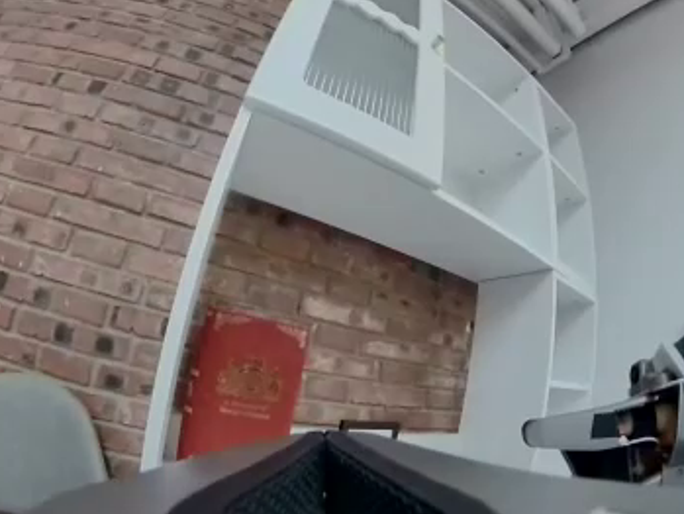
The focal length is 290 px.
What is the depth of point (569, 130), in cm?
84.5
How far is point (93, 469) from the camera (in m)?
0.39
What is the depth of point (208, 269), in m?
0.58
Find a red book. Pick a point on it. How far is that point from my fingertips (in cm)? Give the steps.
Where the fingertips would meet: at (349, 426), depth ≈ 11.0 cm
Red book: at (247, 361), depth ≈ 46.7 cm
Ahead = object depth - fingertip depth = 46.7 - 11.0 = 35.7 cm
Right of the fingertips ≈ -14.0 cm
Down from the fingertips ≈ 6.4 cm
Distance = √(ahead² + right² + down²) = √(35.7² + (-14.0)² + 6.4²) = 38.9 cm
